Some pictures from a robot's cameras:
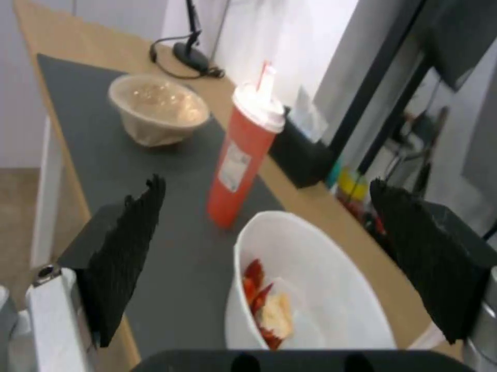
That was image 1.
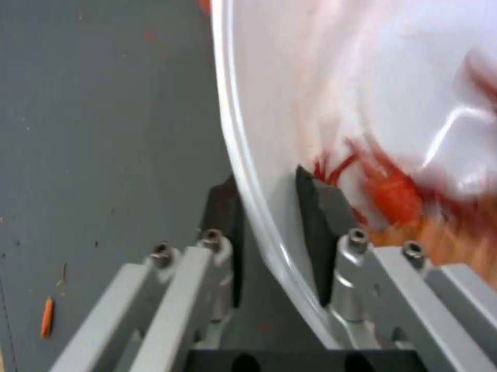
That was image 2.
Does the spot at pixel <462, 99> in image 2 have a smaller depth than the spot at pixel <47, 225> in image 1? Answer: yes
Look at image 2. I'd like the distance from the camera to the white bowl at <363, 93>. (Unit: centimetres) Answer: 15.8 centimeters
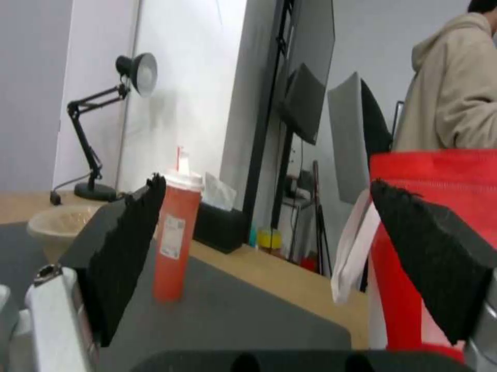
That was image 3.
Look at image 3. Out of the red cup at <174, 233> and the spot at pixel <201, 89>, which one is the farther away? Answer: the spot at pixel <201, 89>
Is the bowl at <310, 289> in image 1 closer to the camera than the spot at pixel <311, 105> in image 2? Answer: no
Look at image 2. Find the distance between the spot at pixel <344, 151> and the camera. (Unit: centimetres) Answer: 15.8 centimeters
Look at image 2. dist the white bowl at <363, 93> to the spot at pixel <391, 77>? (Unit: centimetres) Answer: 1.8 centimeters
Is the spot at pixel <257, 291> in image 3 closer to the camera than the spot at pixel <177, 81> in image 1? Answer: yes
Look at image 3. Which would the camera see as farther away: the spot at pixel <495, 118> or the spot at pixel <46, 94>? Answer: the spot at pixel <46, 94>
